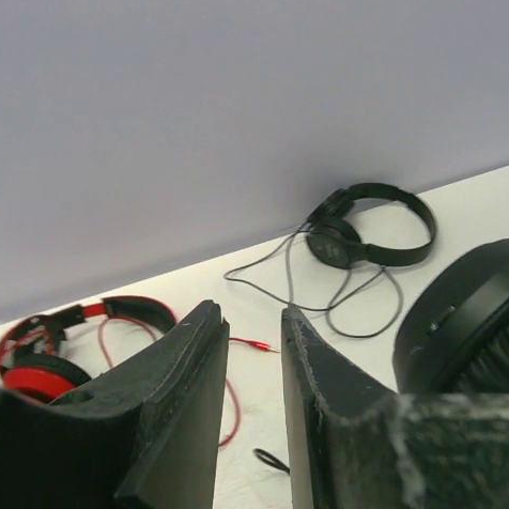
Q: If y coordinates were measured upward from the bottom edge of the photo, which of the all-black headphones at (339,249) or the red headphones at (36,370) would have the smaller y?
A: the red headphones
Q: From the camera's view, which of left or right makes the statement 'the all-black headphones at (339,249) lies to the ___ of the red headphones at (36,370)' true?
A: right
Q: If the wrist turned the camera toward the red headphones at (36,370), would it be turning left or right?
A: left
